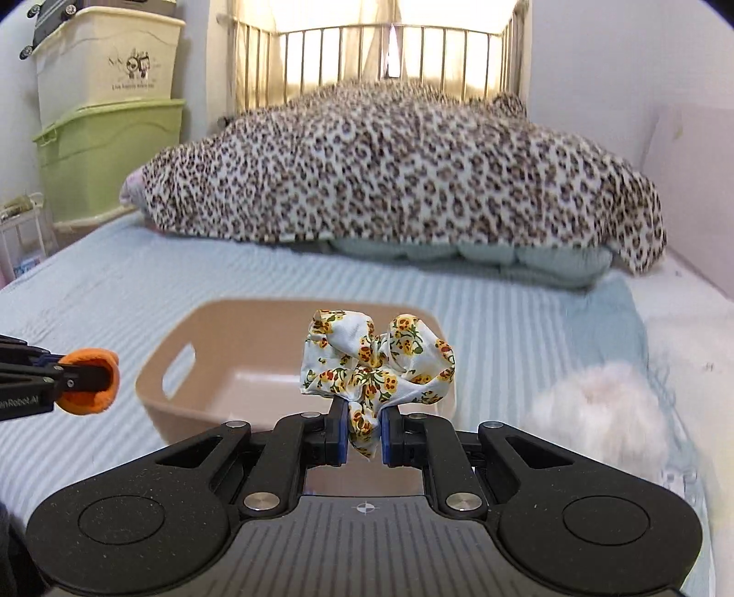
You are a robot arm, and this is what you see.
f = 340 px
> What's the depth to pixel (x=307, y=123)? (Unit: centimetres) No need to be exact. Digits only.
76
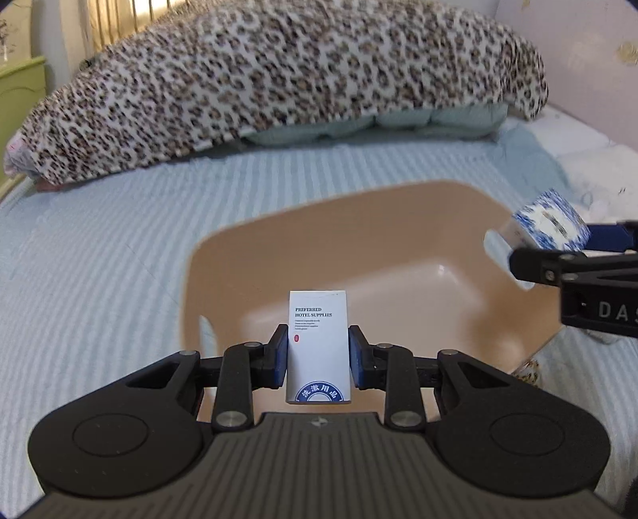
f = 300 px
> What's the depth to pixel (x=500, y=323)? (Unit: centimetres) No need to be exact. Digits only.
28
